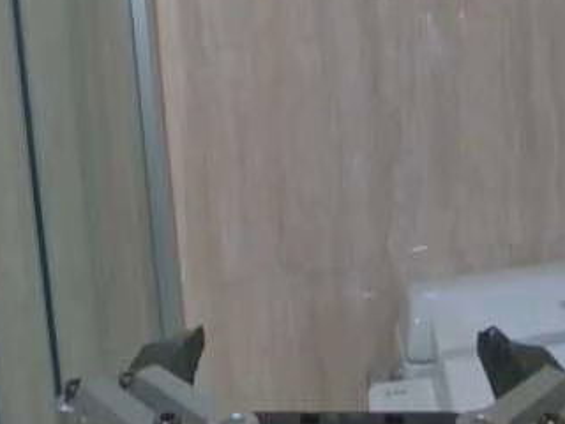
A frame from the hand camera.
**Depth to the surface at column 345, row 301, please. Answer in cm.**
Roughly 96.7 centimetres.

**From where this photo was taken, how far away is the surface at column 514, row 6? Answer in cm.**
Roughly 92.6 centimetres.

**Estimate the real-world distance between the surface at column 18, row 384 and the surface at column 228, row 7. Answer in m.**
Roughly 0.568 metres.

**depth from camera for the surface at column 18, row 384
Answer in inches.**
Roughly 21.1 inches.

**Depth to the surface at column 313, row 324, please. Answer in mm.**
Roughly 971 millimetres.

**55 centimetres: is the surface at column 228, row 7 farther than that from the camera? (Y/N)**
Y.

